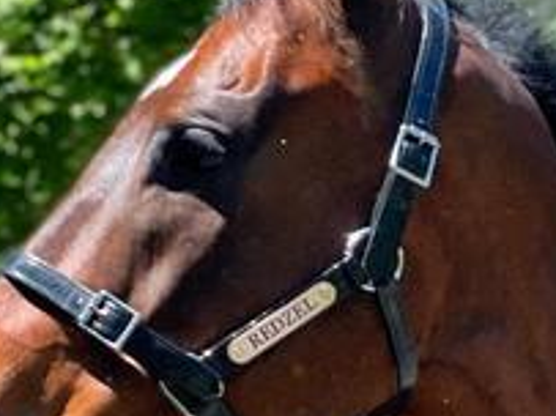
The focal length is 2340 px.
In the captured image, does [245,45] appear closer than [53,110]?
Yes

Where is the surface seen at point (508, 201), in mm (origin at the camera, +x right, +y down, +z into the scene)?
(280, -9, 2835)

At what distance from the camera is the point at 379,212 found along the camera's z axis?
2.67 m

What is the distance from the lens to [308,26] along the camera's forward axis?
2.74 m

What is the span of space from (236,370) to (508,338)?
404mm

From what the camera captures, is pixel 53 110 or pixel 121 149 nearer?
pixel 121 149

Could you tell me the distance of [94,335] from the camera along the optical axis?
252cm

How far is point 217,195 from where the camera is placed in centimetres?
263

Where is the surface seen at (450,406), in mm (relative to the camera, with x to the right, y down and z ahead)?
(207, 239, 2797)

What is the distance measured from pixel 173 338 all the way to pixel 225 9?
0.45 metres

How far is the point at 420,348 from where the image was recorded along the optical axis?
2.74m

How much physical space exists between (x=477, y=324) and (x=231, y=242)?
36 cm

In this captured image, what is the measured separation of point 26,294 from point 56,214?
0.39ft

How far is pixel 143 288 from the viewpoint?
2.58m

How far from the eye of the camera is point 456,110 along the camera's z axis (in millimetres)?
2802

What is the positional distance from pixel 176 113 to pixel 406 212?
0.29 metres

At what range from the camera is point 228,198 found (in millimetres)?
2628

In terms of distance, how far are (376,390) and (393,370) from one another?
0.03 m

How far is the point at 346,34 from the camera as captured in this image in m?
2.75

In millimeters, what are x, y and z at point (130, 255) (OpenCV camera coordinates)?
(-162, 53, 2588)
